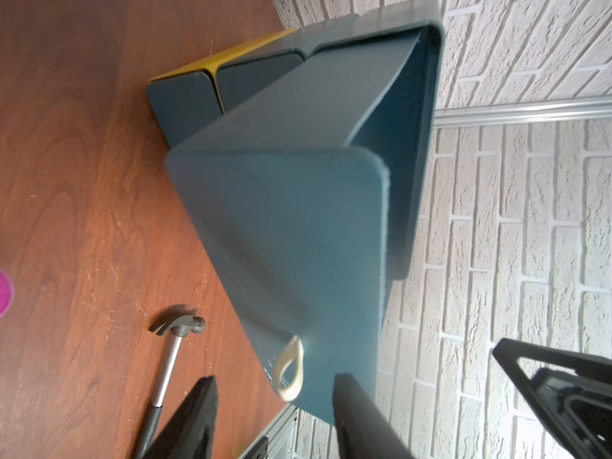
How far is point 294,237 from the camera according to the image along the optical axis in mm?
75

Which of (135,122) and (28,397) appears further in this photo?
(135,122)

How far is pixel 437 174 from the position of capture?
73.2 cm

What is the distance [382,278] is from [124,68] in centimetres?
24.8

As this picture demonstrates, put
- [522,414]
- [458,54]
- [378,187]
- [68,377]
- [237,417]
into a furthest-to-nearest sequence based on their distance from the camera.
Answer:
[522,414] > [458,54] > [237,417] > [68,377] > [378,187]

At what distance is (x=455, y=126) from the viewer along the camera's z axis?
0.734m

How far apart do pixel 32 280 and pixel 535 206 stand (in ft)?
2.876

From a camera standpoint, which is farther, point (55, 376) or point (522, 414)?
point (522, 414)

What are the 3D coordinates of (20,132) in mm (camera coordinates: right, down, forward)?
(-174, -56, 142)

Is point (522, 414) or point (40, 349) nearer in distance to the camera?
point (40, 349)

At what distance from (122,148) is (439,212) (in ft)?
2.341

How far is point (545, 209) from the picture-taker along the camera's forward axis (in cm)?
66.2

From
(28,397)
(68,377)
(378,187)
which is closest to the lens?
(378,187)

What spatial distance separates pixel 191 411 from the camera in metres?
0.069

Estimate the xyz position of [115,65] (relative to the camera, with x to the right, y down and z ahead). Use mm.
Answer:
(-149, -120, 191)

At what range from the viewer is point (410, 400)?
2.182 ft

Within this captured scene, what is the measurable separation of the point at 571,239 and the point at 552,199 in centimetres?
9.1

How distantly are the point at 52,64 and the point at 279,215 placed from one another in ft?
0.662

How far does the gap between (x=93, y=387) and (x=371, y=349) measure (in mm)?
234

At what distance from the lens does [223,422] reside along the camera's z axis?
1.226 feet

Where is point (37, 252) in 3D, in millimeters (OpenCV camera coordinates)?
(-177, 14, 153)

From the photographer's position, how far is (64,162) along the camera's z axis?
0.539 feet

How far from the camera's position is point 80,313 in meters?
0.180
